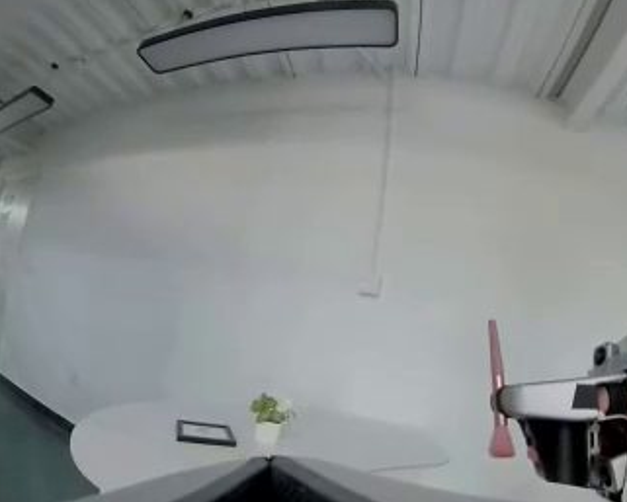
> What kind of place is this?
It's a plain room with white walls, a ribbed ceiling with long light panels, and a white table.
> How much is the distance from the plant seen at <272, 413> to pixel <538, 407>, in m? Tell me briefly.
approx 0.66 m
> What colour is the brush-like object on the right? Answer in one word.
Pink
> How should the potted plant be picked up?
Gently, by its pot, keeping it upright.
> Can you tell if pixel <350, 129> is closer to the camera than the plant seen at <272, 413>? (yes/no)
no
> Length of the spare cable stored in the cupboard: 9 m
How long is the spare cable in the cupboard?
The spare cable is 9 m long.
